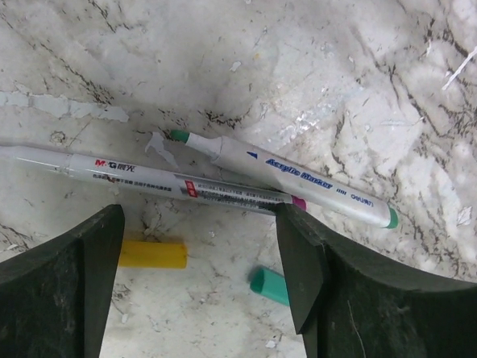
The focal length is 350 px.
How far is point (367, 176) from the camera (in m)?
0.16
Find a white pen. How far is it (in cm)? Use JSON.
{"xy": [153, 181], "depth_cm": 14.4}
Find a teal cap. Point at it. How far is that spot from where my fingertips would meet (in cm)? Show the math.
Where the fingertips would meet: at (200, 210), depth ≈ 14.9 cm
Teal cap: at (267, 283), depth ≈ 16.8 cm
Ahead = object depth − fingertip depth = 16.8 − 14.9 = 1.9 cm
Right of the fingertips ≈ 3.1 cm
Down from the fingertips ≈ 3.8 cm
Total distance = √(ahead² + right² + down²) = √(1.9² + 3.1² + 3.8²) = 5.3 cm
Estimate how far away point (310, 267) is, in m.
0.10
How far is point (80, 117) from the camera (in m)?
0.14
